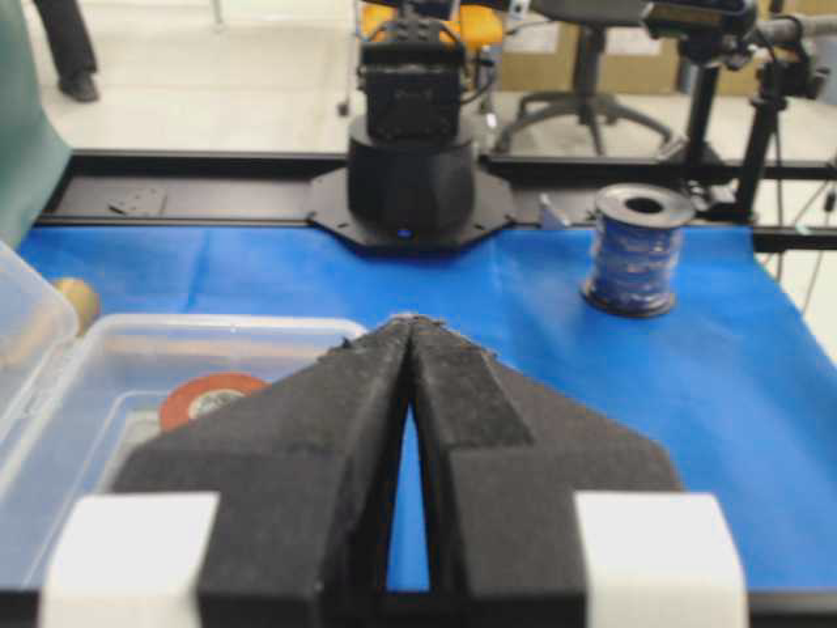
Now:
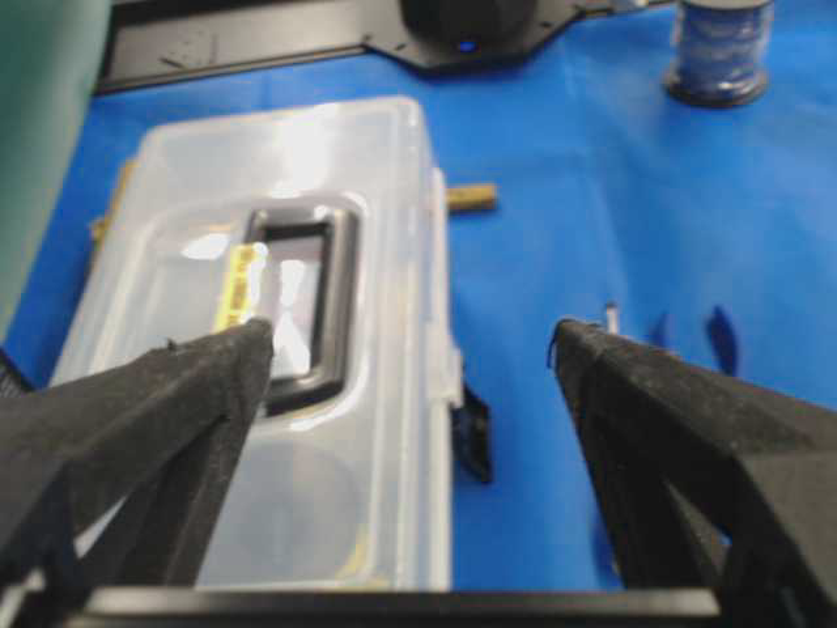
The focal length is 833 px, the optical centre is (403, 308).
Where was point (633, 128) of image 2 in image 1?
[551, 324]
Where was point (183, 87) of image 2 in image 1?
[127, 230]
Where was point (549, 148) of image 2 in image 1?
[471, 330]
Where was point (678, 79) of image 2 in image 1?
[595, 288]
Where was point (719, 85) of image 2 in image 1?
[632, 297]
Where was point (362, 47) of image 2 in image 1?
[307, 222]
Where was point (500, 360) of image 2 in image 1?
[400, 514]
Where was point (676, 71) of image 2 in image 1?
[594, 281]
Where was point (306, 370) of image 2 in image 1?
hidden
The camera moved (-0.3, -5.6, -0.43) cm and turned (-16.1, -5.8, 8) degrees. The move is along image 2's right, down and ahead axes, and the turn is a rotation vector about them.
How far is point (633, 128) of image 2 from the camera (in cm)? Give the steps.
Same point in image 1: (551, 324)
Lens distortion: small
With the camera's turn undone = (551, 324) rotated by (16.1, 5.8, -8) degrees = (632, 54)
Parallax in y = 54 - 128 = -74 px
Pixels from centre = 54 - 308 = -254 px
Depth = (focal length * move down - pixels from centre * move ahead) / parallax = (833 * (-5.6) - (-254) * (-0.43)) / (-74) = (-4664.8 - 109.22) / (-74) = -4774.02 / (-74) = 64.5 cm
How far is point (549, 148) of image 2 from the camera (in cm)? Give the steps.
Same point in image 1: (471, 330)
Lens distortion: small
With the camera's turn undone = (471, 330) rotated by (16.1, 5.8, -8) degrees = (547, 74)
Parallax in y = 74 - 148 = -74 px
Pixels from centre = 74 - 308 = -234 px
Depth = (focal length * move down - pixels from centre * move ahead) / parallax = (833 * (-5.6) - (-234) * (-0.43)) / (-74) = (-4664.8 - 100.62) / (-74) = -4765.42 / (-74) = 64.4 cm
